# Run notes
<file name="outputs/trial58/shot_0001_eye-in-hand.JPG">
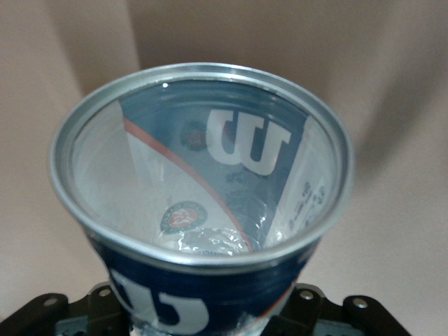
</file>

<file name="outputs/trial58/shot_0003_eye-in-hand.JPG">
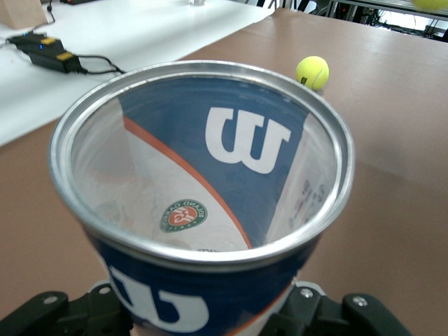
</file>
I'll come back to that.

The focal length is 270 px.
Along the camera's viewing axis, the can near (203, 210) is 14.8 cm out.
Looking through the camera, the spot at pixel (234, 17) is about 96.8 cm away.
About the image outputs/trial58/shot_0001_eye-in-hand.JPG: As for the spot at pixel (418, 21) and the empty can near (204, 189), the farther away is the empty can near (204, 189).
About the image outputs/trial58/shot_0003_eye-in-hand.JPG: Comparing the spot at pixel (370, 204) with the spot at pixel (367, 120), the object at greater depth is the spot at pixel (367, 120).
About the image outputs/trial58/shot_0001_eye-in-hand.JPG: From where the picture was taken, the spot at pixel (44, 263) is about 24.5 cm away.
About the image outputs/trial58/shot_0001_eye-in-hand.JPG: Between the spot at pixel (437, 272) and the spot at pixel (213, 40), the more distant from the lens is the spot at pixel (437, 272).
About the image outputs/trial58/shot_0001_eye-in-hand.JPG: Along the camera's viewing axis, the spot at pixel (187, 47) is 10.5 cm out.
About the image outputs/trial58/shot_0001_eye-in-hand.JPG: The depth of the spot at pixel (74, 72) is 11.5 cm.
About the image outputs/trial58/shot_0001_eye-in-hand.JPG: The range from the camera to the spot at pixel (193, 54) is 10.7 cm.
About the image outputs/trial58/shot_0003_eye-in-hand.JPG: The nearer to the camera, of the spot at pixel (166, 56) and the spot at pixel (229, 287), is the spot at pixel (229, 287).
